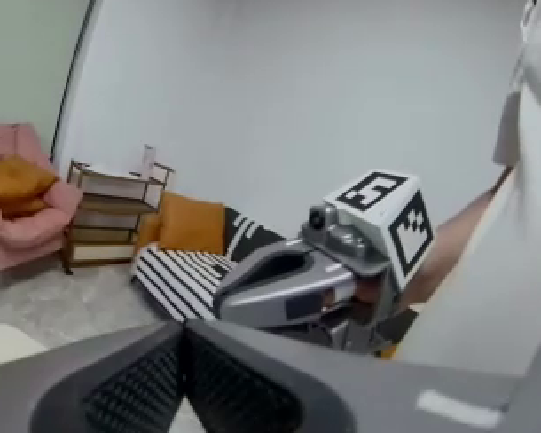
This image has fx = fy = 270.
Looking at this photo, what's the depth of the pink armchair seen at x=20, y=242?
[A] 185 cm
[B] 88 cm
B
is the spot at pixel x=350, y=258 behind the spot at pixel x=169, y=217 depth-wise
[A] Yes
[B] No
B
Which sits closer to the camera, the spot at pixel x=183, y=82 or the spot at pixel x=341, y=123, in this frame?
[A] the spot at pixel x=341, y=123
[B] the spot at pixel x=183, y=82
A
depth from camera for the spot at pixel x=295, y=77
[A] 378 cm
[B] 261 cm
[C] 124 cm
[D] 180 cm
D
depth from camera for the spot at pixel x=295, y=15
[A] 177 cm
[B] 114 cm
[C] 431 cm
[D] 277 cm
A
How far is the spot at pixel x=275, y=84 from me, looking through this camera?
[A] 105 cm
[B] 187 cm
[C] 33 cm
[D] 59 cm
B
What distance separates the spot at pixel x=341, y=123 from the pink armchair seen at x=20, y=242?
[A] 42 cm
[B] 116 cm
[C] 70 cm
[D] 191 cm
D
